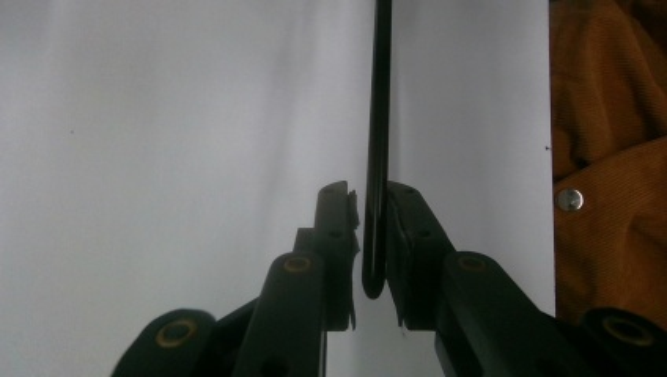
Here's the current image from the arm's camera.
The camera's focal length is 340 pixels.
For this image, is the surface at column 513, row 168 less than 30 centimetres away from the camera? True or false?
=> true
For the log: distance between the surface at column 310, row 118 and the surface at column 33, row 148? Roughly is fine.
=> 13 centimetres
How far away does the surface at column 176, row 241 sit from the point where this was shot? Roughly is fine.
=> 16 centimetres
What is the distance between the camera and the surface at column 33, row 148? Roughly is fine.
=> 16 centimetres
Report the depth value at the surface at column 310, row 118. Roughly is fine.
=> 17 centimetres
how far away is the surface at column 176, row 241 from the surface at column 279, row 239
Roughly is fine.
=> 5 centimetres
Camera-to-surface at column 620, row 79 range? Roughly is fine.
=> 21 centimetres
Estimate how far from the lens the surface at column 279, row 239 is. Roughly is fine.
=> 16 centimetres
